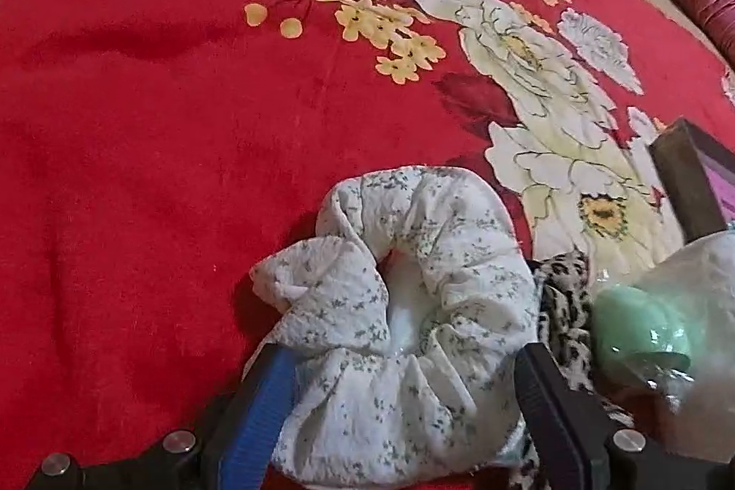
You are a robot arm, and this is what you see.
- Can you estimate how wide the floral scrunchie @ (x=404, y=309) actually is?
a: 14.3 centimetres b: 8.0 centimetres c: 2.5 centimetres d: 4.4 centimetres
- b
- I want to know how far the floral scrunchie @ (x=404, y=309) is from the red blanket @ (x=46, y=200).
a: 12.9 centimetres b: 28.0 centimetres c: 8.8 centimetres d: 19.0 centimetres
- a
